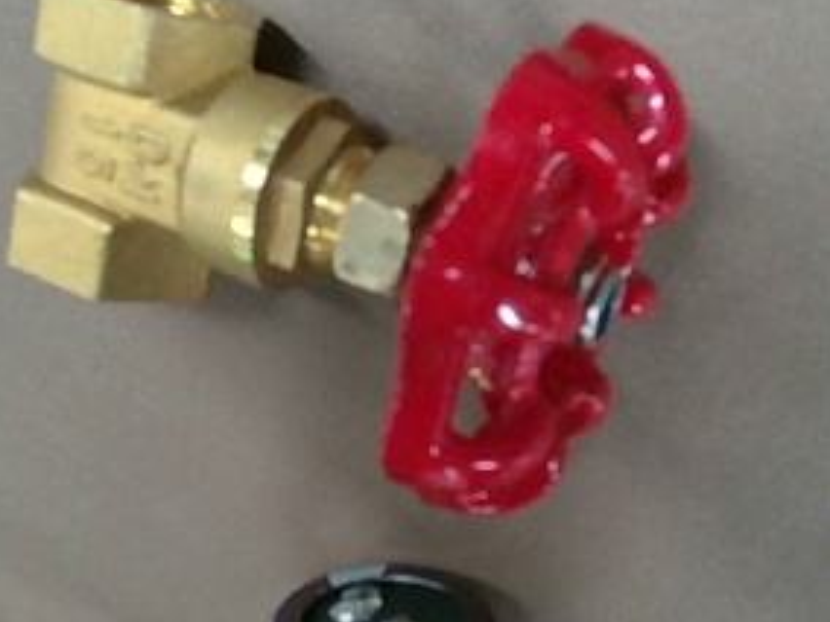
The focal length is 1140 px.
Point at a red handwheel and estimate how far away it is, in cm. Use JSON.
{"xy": [524, 270], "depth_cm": 9.9}
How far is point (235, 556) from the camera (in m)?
0.165
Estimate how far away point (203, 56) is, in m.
0.123
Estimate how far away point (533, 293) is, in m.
0.099
